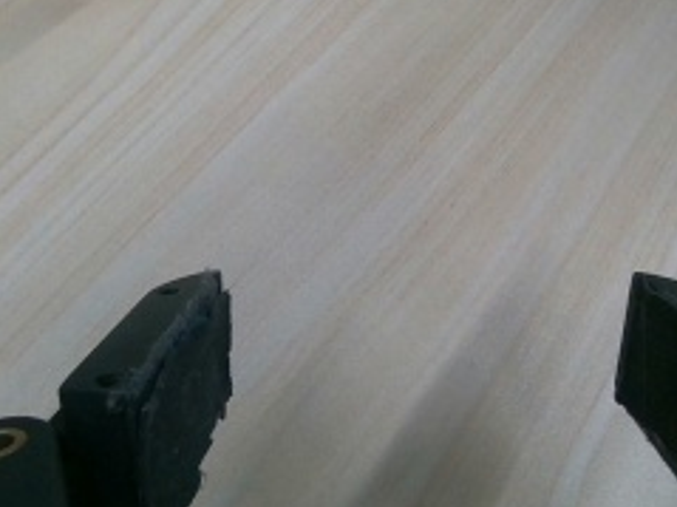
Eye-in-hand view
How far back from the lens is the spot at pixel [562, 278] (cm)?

14.5 cm.

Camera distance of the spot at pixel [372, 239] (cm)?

14.7 cm, roughly.

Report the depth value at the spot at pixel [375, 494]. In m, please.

The depth is 0.124 m.

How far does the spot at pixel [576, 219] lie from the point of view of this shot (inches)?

Somewhere near 6.0 in.

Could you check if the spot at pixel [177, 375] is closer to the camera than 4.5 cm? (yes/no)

no

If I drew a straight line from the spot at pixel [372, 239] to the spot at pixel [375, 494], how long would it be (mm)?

I get 58 mm.

